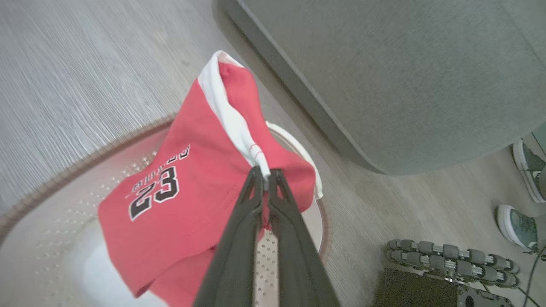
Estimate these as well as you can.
Tell me the distance from the viewpoint to the surface at (352, 17).

The depth is 0.235 metres.

Need the camera-distance difference: the surface at (107, 59) minus the basket at (62, 213).

0.160 metres.

Looking at this photo, what's the depth of the surface at (335, 127)?

The camera is 0.356 metres from the surface at (335, 127).

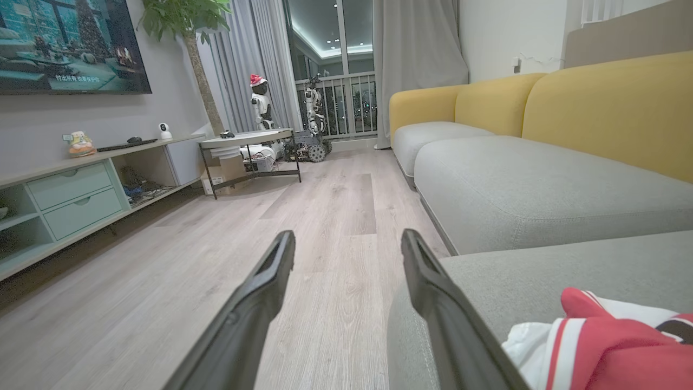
Tell me the distance from the viewpoint to the surface at (431, 101).

The depth is 2.707 metres.

Need the camera-distance difference: the surface at (233, 99) minus the surface at (115, 184).

1.852 metres.

Looking at this photo, what's the depth of the low table at (249, 137)?

The camera is 2.120 metres from the low table at (249, 137).

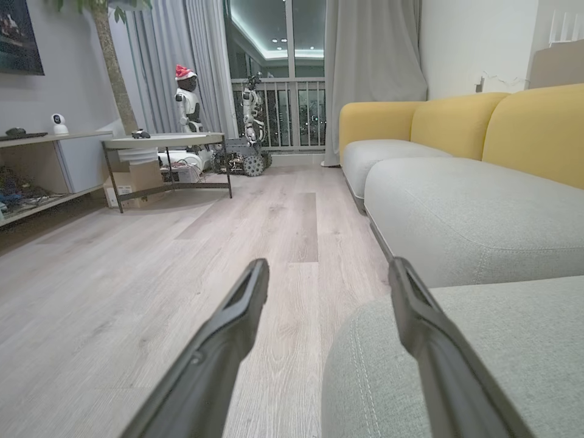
Tell me the distance from the viewpoint to the surface at (490, 174).

The depth is 1.006 metres.

Need the camera-distance difference: the red hat at (182, 72) minus the low table at (165, 141).

1.127 metres.

Looking at this photo, what's the depth of the surface at (459, 311)?

The camera is 0.337 metres from the surface at (459, 311).

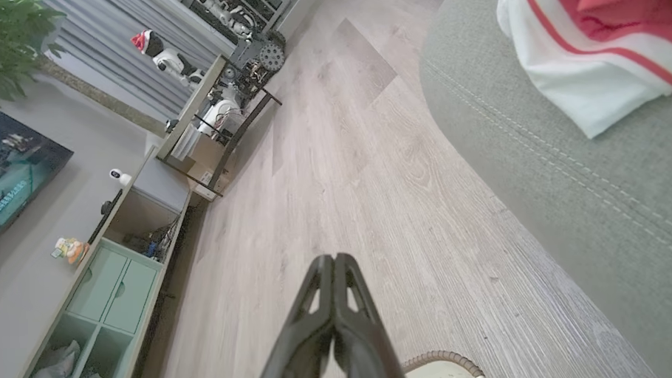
Tell me the distance from the viewpoint to the surface at (78, 255).

The depth is 1.922 metres.

Need the camera-distance difference: the surface at (43, 165) minus the surface at (489, 224).

1.490 metres.

Looking at this photo, what's the depth of the low cabinet at (111, 296)?

The camera is 1.618 metres from the low cabinet at (111, 296).

